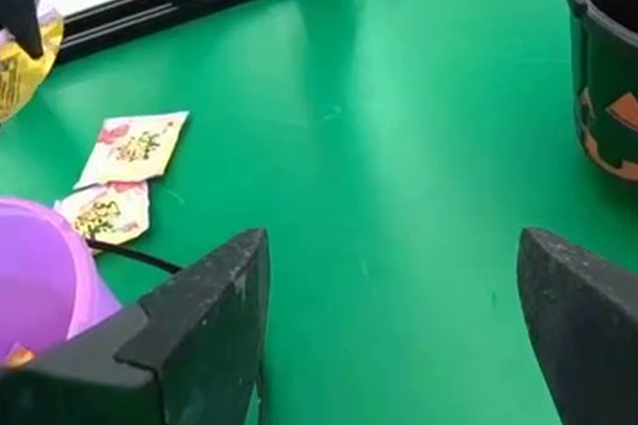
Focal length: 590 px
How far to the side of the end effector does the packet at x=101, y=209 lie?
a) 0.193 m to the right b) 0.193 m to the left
b
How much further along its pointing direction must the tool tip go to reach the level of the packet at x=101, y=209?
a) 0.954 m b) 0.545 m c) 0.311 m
c
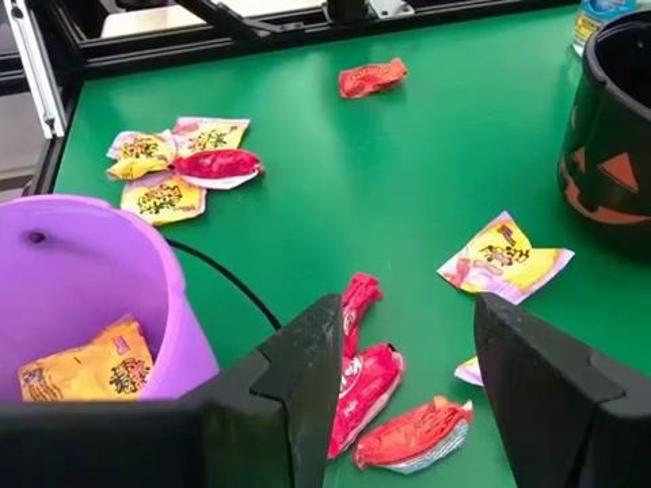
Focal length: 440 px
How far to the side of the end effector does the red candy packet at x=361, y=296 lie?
0.015 m to the left.
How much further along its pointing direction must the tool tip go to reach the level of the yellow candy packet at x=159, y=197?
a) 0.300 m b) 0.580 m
a
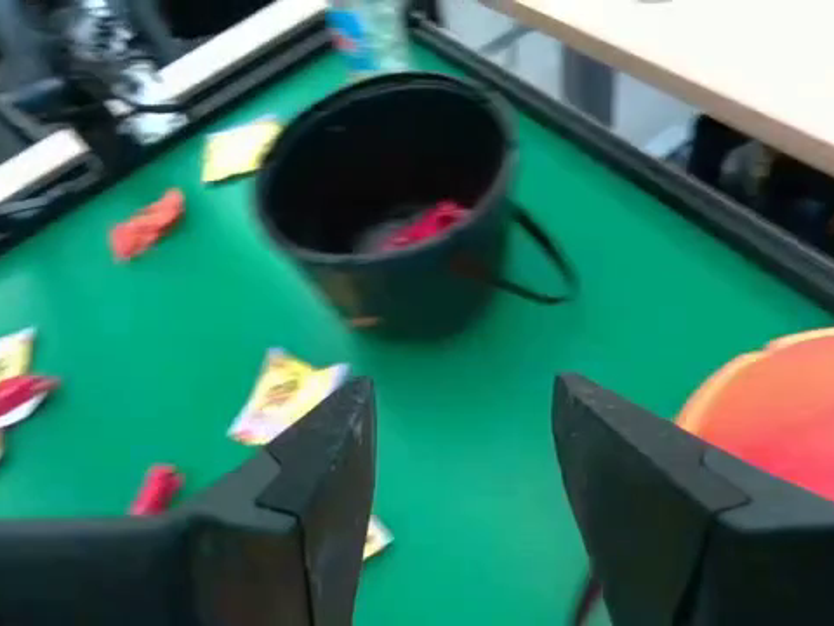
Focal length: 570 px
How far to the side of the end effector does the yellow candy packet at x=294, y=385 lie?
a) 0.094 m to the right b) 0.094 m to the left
b
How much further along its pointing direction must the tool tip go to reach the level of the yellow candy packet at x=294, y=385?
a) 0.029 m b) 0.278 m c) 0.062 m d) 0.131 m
b
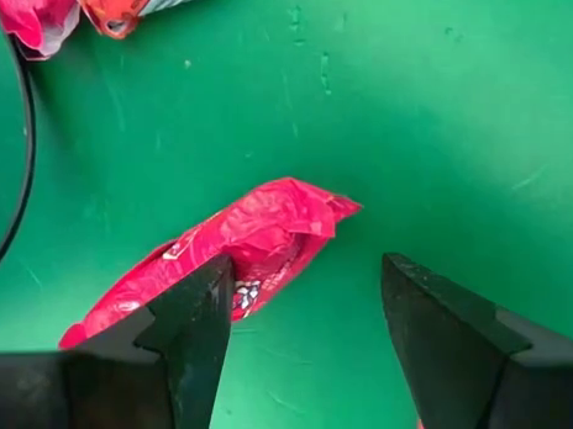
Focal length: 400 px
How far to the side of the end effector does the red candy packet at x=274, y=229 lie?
0.010 m to the left.
